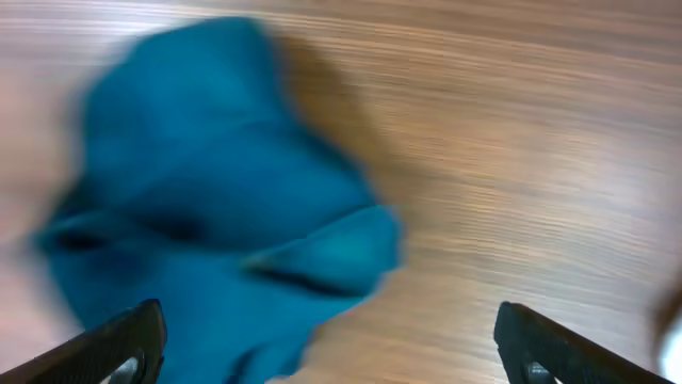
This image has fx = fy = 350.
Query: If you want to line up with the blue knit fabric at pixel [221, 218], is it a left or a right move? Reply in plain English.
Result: From what I can see, left.
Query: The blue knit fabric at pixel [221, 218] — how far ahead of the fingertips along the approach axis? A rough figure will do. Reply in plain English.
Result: The blue knit fabric at pixel [221, 218] is 16 cm ahead.
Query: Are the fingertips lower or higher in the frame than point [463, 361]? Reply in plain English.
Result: In the frame, the fingertips appear higher than point [463, 361].
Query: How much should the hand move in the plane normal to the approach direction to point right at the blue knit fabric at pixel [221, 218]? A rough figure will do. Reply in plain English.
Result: Aligning the claw with the blue knit fabric at pixel [221, 218] in the gripper frame takes 9 cm to the left and 6 cm down.
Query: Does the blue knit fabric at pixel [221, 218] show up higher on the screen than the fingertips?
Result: Yes.
